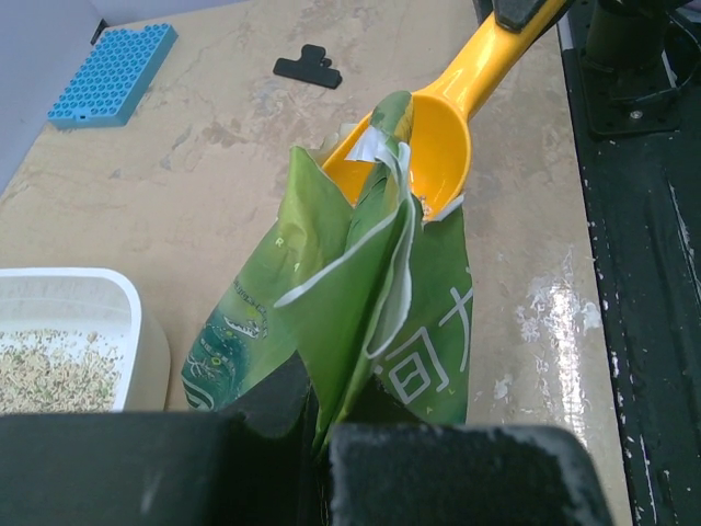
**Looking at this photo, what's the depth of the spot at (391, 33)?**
53.4cm

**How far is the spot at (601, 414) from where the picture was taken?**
28.3cm

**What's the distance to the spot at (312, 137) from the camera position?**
47.5cm

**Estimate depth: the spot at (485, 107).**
43.8cm

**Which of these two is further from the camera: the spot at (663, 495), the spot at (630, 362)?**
The spot at (630, 362)

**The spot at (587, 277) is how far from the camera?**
32.9cm

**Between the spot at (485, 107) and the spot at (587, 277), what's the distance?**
20.9cm

